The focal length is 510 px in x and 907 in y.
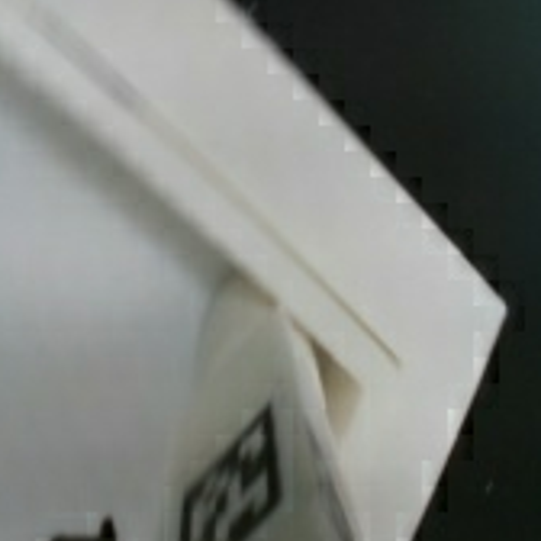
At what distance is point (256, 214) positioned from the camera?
116 mm

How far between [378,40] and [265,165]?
0.152 feet

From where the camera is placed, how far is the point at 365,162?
0.116 meters

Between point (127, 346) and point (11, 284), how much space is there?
3.1 cm

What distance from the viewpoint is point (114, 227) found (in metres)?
0.140

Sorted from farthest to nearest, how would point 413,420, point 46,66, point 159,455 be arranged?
point 159,455, point 413,420, point 46,66

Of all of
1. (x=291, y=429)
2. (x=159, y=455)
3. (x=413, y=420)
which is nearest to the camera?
(x=291, y=429)

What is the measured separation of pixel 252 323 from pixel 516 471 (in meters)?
0.104

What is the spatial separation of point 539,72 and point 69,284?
13.7cm

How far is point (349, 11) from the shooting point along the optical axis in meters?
0.138

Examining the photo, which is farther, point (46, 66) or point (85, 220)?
point (85, 220)

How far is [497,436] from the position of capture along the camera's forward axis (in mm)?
166

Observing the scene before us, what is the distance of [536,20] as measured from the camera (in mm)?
144

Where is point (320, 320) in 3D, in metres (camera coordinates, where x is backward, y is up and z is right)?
(-0.121, -0.007, 0.012)

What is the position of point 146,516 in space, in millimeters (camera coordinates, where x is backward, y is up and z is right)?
(-156, -42, -38)

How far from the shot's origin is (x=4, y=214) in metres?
0.137

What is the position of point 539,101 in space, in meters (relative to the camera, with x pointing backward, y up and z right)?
(-0.148, 0.028, 0.079)

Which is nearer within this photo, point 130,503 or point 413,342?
point 413,342

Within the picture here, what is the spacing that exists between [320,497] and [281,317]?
46 millimetres

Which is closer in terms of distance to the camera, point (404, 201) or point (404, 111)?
point (404, 201)

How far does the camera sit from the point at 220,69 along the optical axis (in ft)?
0.360

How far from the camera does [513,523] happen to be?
0.567 feet
